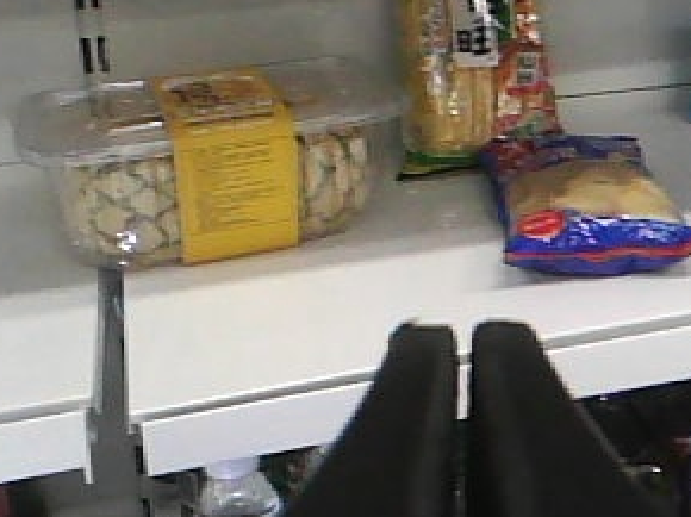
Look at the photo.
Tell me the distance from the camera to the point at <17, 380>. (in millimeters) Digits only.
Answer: 642
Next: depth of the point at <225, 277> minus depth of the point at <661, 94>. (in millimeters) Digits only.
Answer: -217
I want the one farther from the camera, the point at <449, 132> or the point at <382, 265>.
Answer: point at <449, 132>
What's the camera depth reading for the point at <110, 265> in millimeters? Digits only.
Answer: 751
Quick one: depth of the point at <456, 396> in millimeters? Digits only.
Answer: 108
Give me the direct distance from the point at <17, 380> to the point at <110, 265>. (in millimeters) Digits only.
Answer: 126
